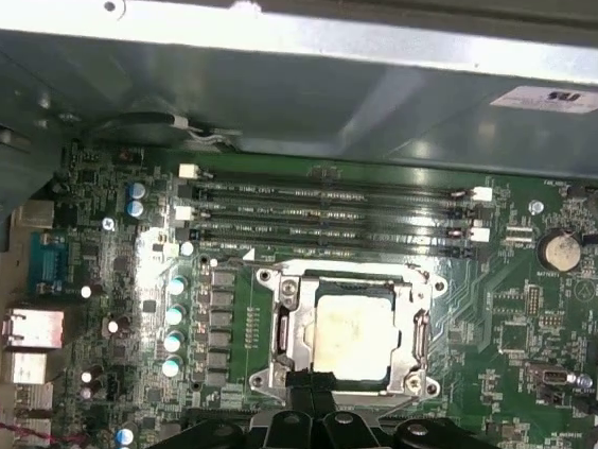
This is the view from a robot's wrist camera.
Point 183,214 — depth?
0.202 m
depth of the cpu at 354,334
0.219 m
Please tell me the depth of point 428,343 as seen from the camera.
0.228 m
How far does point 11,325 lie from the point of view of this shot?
0.182 m
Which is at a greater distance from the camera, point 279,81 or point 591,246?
point 591,246
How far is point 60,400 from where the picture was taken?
0.208 m
